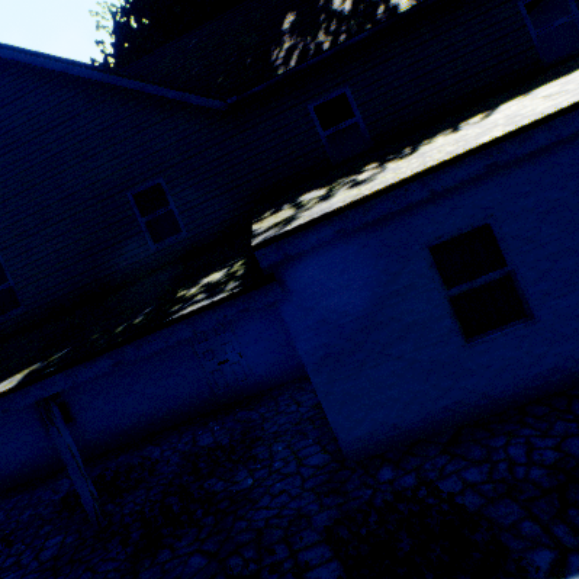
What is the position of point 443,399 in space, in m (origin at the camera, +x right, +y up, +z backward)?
(2.06, -1.52, -6.87)

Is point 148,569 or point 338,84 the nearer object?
point 148,569

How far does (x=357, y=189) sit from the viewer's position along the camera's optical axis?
7003 millimetres

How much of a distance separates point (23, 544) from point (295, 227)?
8021mm

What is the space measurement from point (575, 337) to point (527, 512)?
2.78 m

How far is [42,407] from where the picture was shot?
24.6ft

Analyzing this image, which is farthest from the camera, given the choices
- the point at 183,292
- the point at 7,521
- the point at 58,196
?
the point at 58,196

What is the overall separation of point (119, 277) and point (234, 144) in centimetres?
455

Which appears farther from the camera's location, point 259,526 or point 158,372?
point 158,372

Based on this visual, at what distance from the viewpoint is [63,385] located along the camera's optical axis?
686 centimetres

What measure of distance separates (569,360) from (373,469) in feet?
9.74

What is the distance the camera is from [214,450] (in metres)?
9.32

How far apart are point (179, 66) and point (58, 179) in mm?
5424

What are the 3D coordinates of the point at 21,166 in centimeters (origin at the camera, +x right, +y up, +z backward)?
(-718, 329, -1139)

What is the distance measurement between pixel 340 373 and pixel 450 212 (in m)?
2.67

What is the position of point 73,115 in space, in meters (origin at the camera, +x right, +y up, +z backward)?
(-5.64, 4.53, -11.22)

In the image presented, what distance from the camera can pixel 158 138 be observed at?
11.3 metres

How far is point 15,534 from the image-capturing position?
911 cm

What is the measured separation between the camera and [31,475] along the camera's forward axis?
12.4 meters

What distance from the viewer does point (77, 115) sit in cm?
1122

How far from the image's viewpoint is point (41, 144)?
446 inches

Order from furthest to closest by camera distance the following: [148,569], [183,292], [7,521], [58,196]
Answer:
[58,196], [7,521], [183,292], [148,569]
